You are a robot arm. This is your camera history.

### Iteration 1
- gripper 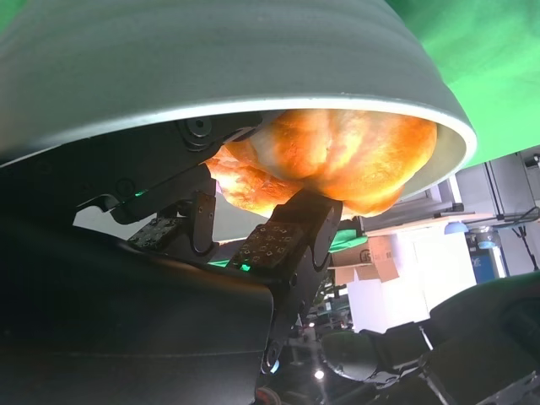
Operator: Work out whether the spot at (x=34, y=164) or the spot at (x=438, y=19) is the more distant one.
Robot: The spot at (x=438, y=19)
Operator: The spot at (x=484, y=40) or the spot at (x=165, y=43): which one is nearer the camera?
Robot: The spot at (x=165, y=43)
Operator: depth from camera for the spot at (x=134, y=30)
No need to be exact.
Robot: About 6 cm
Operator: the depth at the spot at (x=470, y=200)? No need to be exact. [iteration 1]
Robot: About 244 cm

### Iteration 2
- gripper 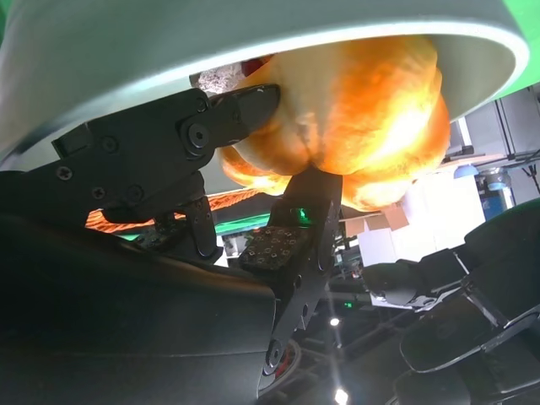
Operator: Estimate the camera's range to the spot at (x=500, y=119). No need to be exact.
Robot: About 225 cm
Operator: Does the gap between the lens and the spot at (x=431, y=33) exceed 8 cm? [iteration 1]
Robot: Yep
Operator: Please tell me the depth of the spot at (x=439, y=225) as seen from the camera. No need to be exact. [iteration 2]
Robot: About 225 cm
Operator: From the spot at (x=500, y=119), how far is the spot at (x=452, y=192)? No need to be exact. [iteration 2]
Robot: About 64 cm
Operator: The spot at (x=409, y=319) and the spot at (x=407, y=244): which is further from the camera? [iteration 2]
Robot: The spot at (x=409, y=319)
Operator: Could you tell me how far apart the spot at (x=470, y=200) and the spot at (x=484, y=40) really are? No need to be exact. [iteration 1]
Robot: About 260 cm
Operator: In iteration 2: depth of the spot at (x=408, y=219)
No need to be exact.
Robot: About 233 cm
